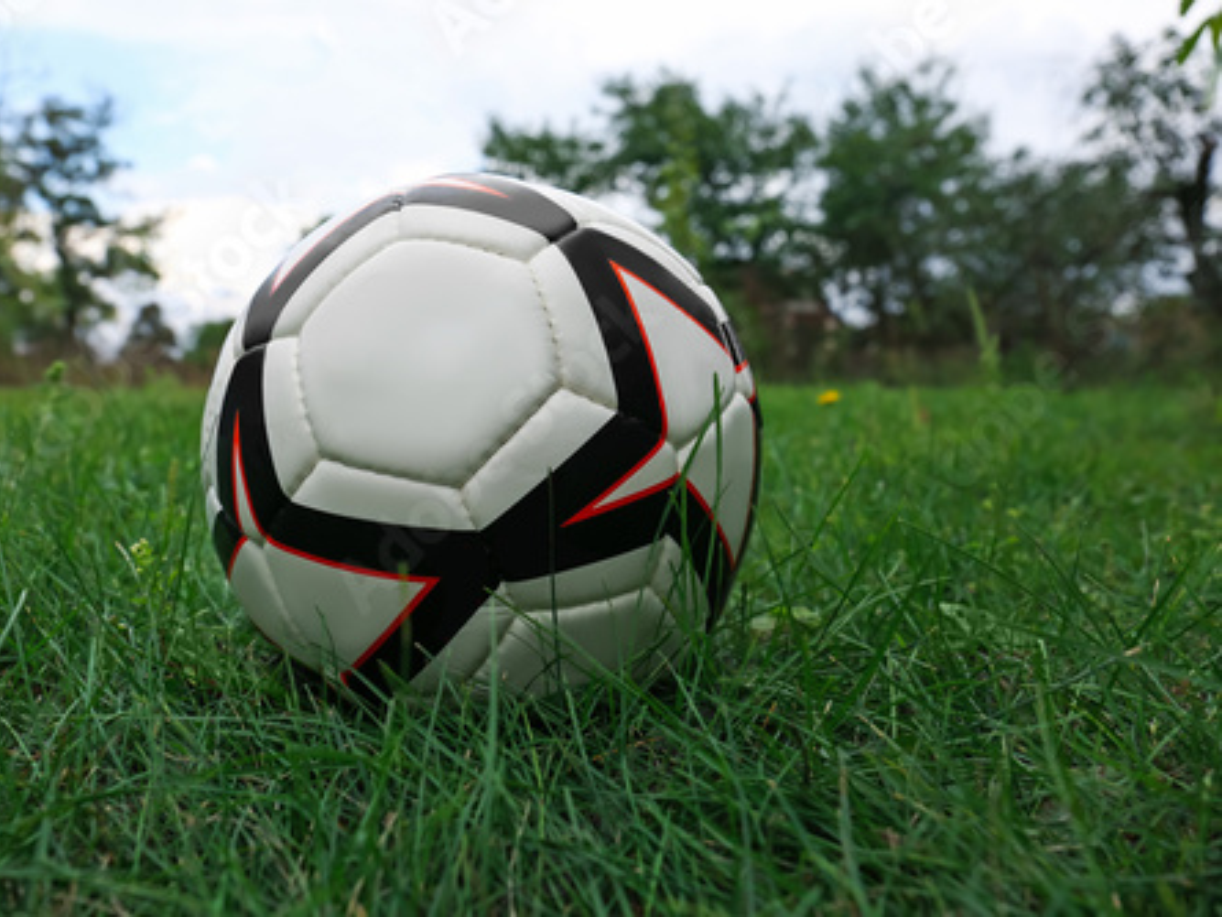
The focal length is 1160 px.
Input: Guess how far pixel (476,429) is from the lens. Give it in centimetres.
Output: 44.3 centimetres.
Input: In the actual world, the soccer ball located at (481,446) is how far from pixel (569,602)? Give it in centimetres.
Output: 7.2 centimetres.
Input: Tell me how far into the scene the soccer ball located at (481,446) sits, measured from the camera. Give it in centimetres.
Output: 44.3 centimetres.
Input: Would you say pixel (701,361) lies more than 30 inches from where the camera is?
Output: No.
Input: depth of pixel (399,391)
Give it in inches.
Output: 17.6 inches.
